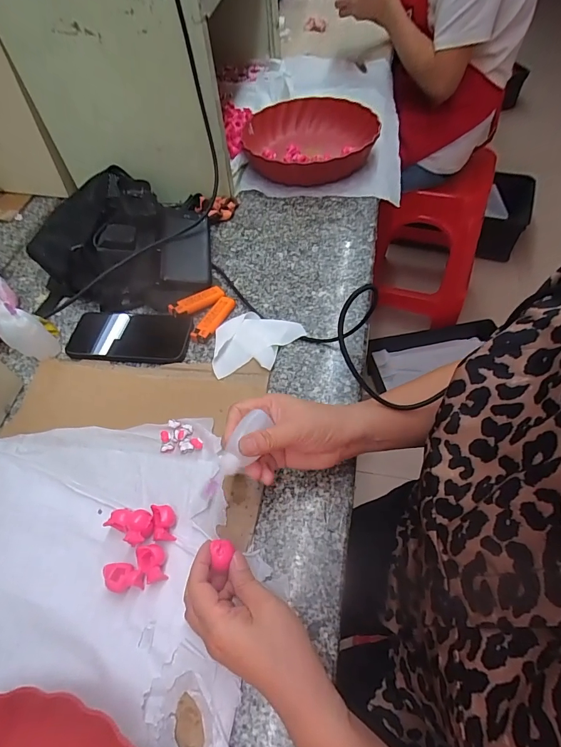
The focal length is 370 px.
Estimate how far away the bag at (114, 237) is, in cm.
57.8
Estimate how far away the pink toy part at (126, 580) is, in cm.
33.4
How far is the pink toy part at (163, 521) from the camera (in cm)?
35.6
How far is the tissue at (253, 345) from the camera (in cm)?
48.4
